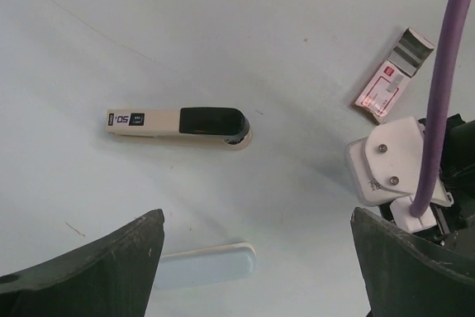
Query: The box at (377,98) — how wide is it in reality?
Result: About 3.8 cm
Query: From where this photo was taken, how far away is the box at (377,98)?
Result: About 36.7 cm
